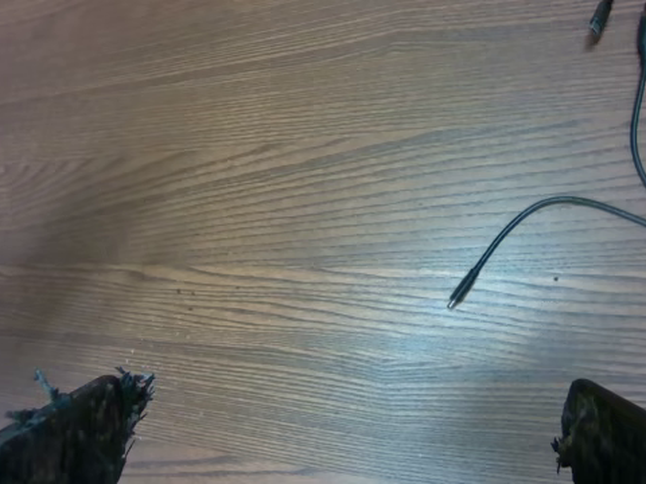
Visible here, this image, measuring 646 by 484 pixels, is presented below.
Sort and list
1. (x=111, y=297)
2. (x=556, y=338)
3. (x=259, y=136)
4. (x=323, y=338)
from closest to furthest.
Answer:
(x=556, y=338) → (x=323, y=338) → (x=259, y=136) → (x=111, y=297)

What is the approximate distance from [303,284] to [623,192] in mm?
262

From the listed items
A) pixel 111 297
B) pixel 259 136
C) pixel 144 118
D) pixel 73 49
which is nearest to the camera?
pixel 259 136

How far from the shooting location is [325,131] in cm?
40.8

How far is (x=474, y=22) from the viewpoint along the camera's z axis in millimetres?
375

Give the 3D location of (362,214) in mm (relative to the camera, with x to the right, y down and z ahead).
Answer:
(35, -24, 379)

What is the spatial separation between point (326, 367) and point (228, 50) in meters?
0.342

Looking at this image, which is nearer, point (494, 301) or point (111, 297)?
point (494, 301)

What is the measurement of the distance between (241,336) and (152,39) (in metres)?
0.361

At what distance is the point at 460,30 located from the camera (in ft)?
1.239

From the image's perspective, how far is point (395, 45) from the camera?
1.309 feet

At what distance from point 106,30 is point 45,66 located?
10.1cm

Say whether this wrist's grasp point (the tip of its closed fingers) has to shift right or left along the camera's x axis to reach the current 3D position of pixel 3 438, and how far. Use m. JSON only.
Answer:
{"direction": "left", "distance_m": 0.053}

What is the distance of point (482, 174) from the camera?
347 millimetres

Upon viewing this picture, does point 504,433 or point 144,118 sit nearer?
point 504,433

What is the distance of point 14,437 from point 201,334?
1.176 feet

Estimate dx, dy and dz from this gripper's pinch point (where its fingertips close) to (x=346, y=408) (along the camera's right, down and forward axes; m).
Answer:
(0.013, 0.100, 0.258)

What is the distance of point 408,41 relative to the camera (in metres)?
0.394

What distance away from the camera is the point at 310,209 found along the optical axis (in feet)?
1.306

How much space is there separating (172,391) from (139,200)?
19.9cm

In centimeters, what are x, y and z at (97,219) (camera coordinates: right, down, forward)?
(-24.3, -2.4, 48.9)

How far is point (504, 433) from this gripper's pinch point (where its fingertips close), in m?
0.267

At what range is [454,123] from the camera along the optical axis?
36.4 cm

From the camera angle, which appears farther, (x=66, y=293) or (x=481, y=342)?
(x=66, y=293)

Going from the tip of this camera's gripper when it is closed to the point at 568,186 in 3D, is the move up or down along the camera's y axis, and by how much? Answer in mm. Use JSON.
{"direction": "up", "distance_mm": 77}

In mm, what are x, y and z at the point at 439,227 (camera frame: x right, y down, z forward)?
(95, -12, 352)

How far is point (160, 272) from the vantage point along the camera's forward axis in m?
0.445
